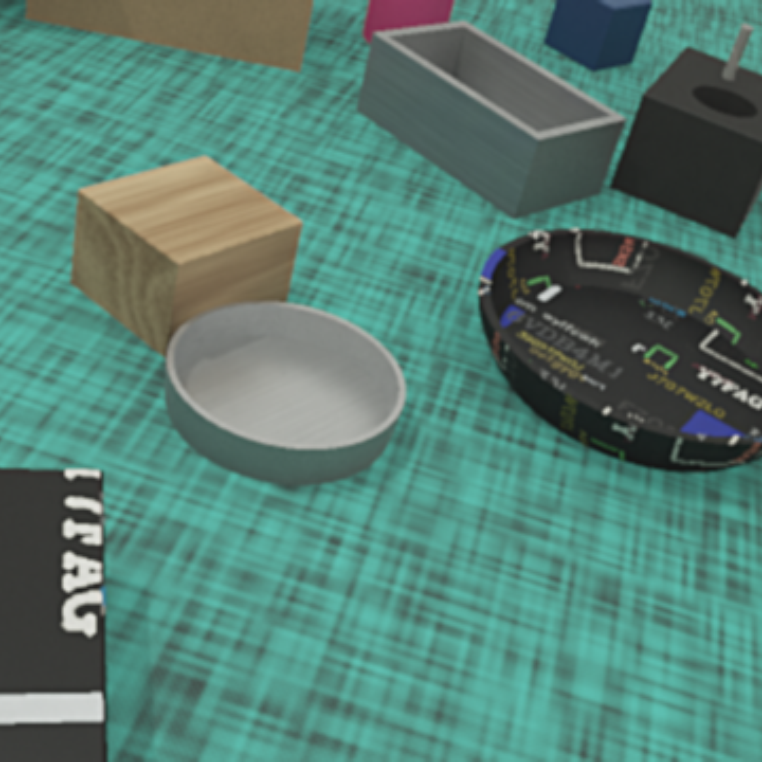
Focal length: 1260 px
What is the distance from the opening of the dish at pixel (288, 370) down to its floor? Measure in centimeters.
0.9cm.
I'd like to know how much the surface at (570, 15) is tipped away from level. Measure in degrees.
90 deg.
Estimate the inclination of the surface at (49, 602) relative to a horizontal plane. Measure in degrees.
0 deg.
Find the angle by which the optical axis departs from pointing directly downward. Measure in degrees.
54 deg.
